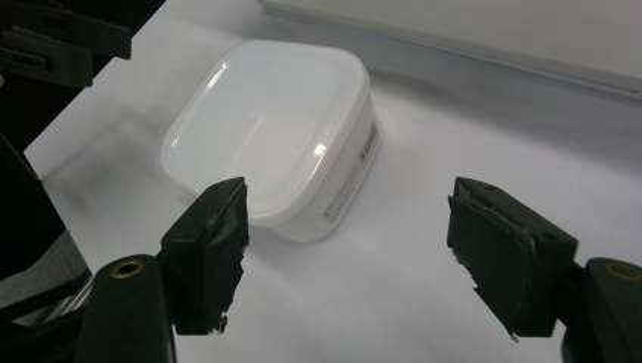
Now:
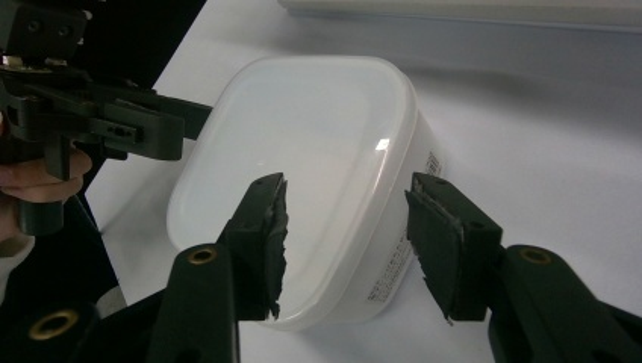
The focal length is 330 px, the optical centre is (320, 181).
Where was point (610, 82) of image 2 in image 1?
[486, 92]
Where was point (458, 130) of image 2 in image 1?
[392, 115]
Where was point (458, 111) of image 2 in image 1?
[393, 102]
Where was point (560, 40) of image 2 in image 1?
[462, 63]
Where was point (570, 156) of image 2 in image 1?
[460, 135]
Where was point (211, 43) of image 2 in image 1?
[185, 24]
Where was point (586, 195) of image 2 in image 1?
[466, 159]
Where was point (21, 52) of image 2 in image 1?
out of view
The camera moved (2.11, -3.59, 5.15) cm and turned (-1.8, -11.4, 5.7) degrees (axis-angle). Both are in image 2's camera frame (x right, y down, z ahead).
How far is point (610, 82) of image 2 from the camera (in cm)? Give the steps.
Match in image 1: (486, 92)
Lens distortion: small
Without the rotation = (486, 92) rotated by (1.8, 11.4, -5.7) degrees = (569, 46)
Shift in x = 569 - 610 = -41 px
Pixels from centre = 569 - 320 = 249 px
Depth = (focal length * move right - pixels from centre * move ahead) / shift = (330 * 2.11 - 249 * 5.15) / (-41) = (696.3 - 1282.35) / (-41) = -586.05 / (-41) = 14.3 cm
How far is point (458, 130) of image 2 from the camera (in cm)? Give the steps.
Match in image 1: (392, 115)
Lens distortion: small
Without the rotation = (392, 115) rotated by (1.8, 11.4, -5.7) degrees = (457, 89)
Shift in y = 89 - 130 = -41 px
Pixels from centre = 89 - 181 = -92 px
Depth = (focal length * move down - pixels from centre * move ahead) / shift = (330 * (-3.59) - (-92) * 5.15) / (-41) = (-1184.7 - (-473.8)) / (-41) = -710.9 / (-41) = 17.3 cm
